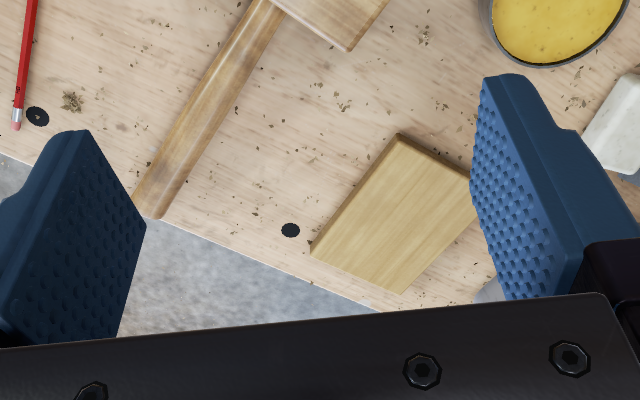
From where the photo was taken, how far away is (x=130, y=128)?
1.364 feet

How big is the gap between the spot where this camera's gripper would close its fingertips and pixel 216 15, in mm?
272

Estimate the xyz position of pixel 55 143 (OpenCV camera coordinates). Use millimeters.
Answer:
(-63, -13, 117)

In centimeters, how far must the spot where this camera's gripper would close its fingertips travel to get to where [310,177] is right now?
31.5

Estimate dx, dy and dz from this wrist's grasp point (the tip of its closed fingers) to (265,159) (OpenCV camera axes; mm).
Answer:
(-41, -25, 303)

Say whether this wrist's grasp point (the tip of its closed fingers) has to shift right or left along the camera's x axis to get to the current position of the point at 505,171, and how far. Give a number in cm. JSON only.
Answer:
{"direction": "right", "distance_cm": 4.6}

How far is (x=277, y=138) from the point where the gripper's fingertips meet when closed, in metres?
0.296

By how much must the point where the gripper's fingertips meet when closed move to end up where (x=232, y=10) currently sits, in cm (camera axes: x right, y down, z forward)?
(-5.7, -12.8, 22.9)

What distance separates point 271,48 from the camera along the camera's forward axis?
0.377 meters

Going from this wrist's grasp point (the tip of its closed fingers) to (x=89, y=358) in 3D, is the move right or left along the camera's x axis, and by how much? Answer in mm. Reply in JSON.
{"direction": "left", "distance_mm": 25}

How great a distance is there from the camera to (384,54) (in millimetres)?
380

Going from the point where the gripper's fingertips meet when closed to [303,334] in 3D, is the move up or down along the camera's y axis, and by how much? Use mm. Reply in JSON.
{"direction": "down", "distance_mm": 29}

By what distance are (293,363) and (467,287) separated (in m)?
0.498

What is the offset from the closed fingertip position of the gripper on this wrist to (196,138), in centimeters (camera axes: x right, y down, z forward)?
(-9.0, -3.8, 25.5)

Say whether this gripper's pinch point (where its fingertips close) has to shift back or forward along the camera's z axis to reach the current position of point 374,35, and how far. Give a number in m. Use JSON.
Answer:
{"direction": "forward", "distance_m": 0.240}

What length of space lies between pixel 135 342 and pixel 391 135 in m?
0.370

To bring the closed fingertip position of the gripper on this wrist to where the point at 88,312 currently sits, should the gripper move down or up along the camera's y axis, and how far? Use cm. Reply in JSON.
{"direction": "down", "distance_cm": 3.6}

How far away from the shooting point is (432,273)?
0.516 m

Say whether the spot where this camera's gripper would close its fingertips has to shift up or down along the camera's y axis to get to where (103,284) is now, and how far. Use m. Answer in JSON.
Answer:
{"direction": "down", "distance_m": 0.031}

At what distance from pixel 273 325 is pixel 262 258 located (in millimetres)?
440
